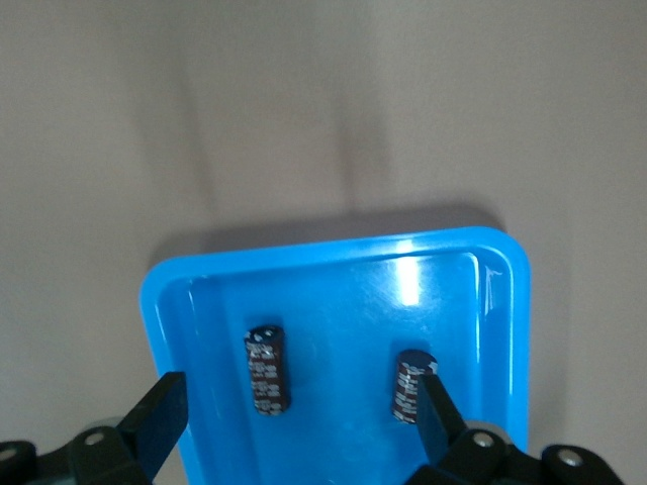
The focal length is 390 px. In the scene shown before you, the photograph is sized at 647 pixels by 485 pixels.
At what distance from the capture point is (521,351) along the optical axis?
264mm

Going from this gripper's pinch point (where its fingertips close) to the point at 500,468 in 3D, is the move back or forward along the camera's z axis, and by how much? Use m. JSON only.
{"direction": "back", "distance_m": 0.069}

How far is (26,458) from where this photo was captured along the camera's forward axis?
0.319ft

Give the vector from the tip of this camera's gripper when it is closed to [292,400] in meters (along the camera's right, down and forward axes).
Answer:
(-0.018, 0.064, 0.156)

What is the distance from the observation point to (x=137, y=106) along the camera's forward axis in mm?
263

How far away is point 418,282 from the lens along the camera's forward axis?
0.941 ft

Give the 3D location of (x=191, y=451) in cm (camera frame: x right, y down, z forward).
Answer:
(-10.3, 15.5, 29.5)

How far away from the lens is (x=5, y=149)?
0.275 meters

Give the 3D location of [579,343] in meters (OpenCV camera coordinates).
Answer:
(0.194, 0.074, 0.297)

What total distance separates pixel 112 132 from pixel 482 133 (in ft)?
0.825

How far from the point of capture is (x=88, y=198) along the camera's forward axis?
283 millimetres

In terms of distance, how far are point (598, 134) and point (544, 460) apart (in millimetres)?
238

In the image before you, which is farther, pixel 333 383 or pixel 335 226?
pixel 333 383

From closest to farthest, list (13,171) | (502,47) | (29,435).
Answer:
(502,47) < (13,171) < (29,435)

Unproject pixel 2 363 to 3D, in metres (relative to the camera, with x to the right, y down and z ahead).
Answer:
(-0.272, 0.098, 0.327)

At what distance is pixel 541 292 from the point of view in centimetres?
28.8

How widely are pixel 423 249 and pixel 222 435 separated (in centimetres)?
22.5

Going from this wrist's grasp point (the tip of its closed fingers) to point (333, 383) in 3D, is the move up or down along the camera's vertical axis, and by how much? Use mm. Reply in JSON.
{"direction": "down", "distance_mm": 47}

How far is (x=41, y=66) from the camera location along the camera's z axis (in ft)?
0.848

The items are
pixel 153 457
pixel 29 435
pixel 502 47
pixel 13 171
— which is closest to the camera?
pixel 153 457

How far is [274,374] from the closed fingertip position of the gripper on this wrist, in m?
0.124

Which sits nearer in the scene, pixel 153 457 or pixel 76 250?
pixel 153 457

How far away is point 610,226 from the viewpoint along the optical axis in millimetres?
271

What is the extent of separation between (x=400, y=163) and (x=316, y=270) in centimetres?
9.6

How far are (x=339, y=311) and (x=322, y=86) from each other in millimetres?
160

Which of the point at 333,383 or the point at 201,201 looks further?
the point at 333,383

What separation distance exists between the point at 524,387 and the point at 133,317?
0.973 ft
